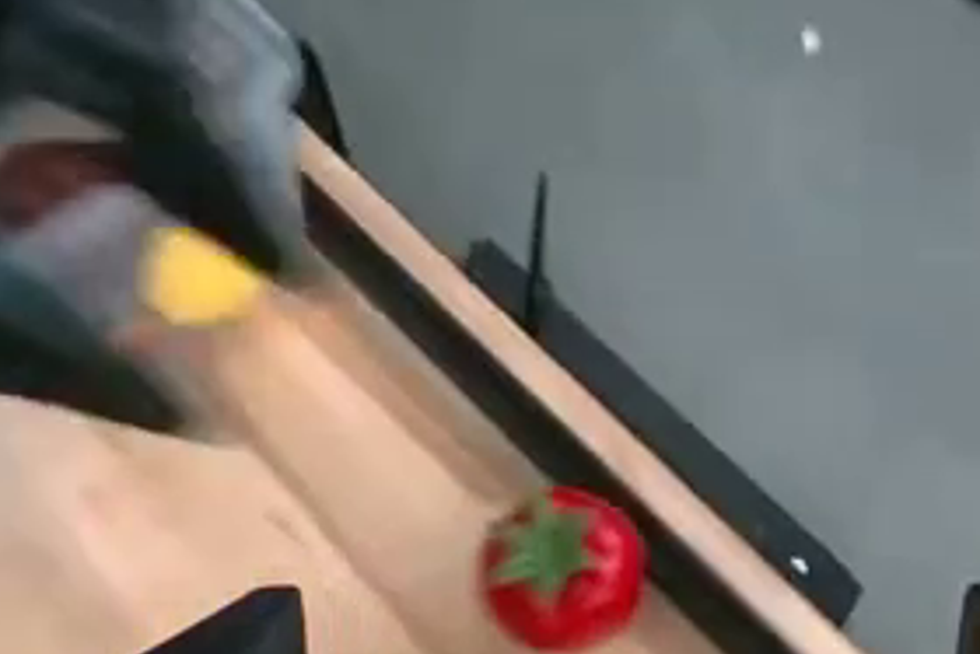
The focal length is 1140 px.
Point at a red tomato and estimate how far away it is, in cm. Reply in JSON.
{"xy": [561, 557], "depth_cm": 46.5}
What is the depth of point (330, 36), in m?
1.854
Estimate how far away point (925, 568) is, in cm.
141.2
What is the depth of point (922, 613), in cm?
138.5
